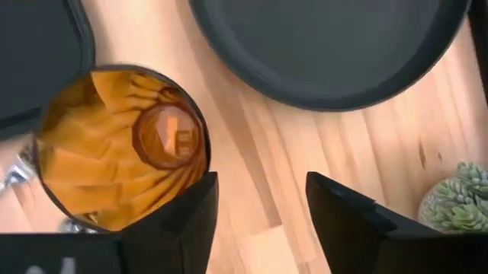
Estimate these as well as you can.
Robot self-check: advance 10 centimeters in gripper direction; still short of the round black plate seen at (x=329, y=54)? yes
Say whether the arm needs to shift left or right to align with the round black plate seen at (x=329, y=54). Tell me briefly. Right, no doubt.
Which way, up or down in its own camera frame, should the end effector shift to point directly at the round black plate seen at (x=329, y=54)? Tell me briefly. Up from the camera's view.
